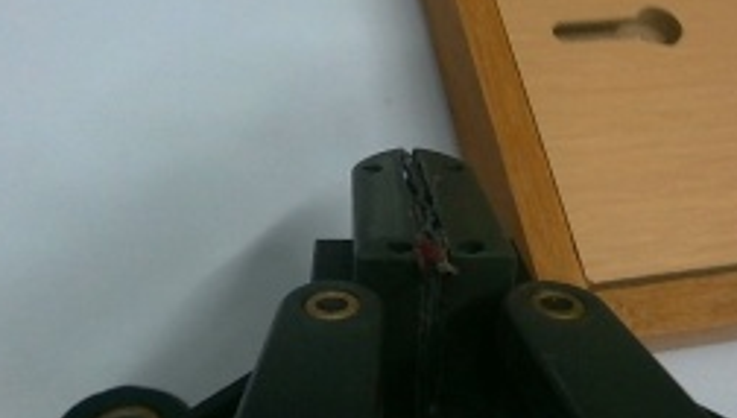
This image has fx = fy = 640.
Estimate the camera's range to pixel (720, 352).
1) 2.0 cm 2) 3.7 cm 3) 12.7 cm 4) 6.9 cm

3

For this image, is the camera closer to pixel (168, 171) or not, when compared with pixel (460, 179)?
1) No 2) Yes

1

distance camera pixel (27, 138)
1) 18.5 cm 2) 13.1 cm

2

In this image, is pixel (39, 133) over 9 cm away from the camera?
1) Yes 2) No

1

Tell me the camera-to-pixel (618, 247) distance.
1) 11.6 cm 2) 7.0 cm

1

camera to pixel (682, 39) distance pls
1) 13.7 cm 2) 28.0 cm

1

